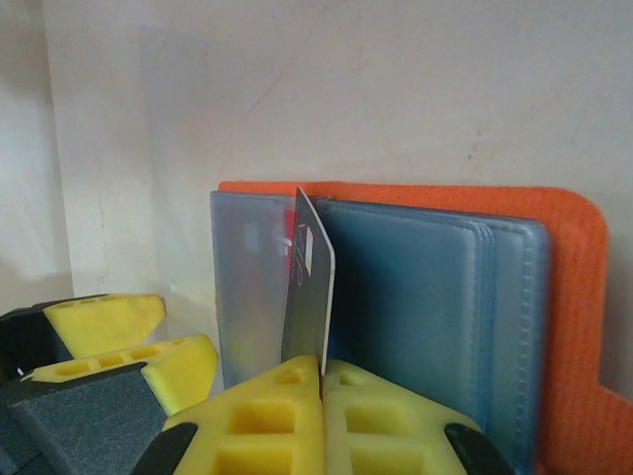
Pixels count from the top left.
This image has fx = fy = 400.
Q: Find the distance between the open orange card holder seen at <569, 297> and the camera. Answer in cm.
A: about 6.7 centimeters
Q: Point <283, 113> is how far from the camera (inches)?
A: about 5.3 inches
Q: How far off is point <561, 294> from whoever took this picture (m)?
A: about 0.068 meters
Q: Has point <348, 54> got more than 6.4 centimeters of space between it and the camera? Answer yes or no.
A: yes
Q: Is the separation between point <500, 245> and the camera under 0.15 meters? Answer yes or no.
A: yes
